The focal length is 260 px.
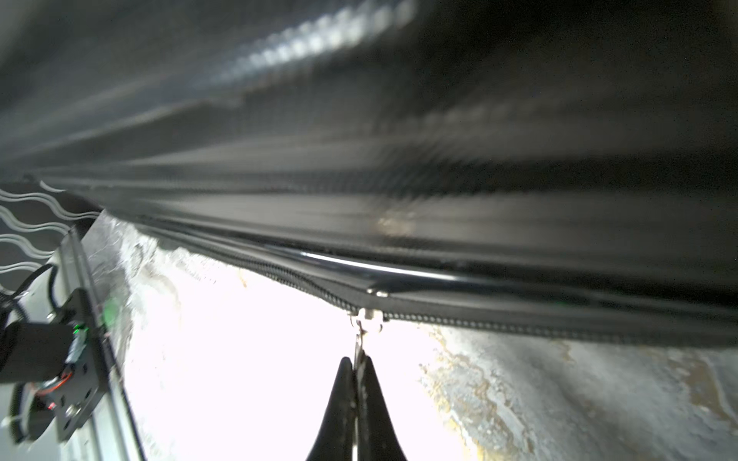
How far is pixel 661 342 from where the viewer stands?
0.127 m

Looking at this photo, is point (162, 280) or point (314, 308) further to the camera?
point (162, 280)

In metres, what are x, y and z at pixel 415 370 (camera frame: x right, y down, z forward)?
(0.035, 0.086, 0.168)

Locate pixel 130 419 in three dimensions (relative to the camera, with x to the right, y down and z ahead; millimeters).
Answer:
(-235, 182, 262)

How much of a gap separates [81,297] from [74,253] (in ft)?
0.494

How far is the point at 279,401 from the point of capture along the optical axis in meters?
0.202

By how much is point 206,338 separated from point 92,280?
301mm

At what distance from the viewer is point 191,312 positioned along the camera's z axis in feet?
0.920

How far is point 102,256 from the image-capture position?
1.363 feet

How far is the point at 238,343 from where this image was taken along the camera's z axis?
0.784ft

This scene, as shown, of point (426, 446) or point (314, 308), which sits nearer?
point (426, 446)

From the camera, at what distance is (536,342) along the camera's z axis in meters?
0.146

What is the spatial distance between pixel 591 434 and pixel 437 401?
7.3 cm

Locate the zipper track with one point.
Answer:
(499, 327)

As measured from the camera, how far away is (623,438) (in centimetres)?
12.0

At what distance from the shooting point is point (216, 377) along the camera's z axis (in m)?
0.235

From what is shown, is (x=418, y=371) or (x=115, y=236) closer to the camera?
(x=418, y=371)

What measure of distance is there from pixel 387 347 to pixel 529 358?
84 millimetres
